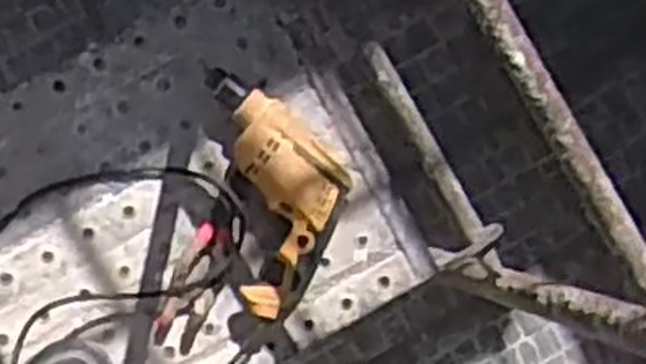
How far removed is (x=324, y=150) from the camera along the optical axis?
122.2cm

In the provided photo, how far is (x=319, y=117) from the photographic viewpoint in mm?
1226

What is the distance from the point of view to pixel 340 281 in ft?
4.082

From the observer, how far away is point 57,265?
1182mm

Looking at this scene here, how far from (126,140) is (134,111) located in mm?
34

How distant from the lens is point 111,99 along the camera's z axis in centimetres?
118.9

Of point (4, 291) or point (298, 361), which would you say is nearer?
point (4, 291)

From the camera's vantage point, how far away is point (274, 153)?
1.155m

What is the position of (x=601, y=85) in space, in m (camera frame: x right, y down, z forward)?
(0.558, -0.194, 2.201)

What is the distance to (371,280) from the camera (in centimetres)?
124.3

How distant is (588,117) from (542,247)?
276mm

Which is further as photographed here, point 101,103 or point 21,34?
point 21,34

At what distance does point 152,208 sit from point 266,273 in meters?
0.146

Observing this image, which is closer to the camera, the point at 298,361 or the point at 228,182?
the point at 228,182

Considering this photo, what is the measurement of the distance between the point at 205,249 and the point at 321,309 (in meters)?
0.160

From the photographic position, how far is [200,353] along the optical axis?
1215 mm

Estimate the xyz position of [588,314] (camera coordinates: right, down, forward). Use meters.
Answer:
(0.254, 0.127, 1.048)

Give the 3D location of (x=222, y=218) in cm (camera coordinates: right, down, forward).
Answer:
(-11.3, 4.1, 120.9)

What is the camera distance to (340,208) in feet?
4.000

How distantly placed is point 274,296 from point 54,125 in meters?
0.307

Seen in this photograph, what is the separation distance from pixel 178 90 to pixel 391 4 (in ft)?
3.380
